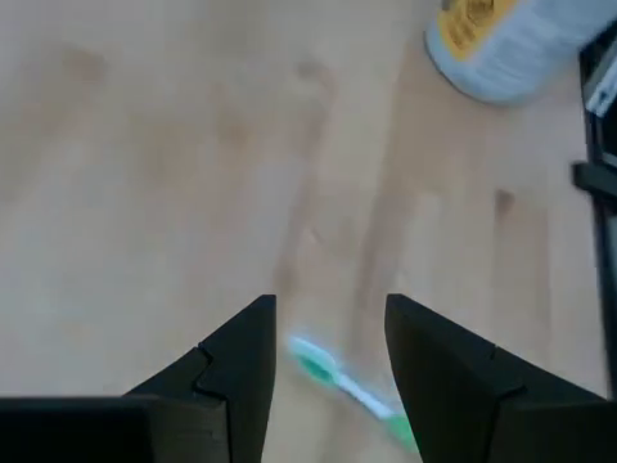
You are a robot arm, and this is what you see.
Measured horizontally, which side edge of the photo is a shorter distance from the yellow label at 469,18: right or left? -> right
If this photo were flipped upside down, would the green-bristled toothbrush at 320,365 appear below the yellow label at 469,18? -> no
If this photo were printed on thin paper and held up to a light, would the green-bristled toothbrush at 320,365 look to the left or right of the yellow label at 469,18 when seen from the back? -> right
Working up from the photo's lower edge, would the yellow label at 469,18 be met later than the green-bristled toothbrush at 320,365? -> yes
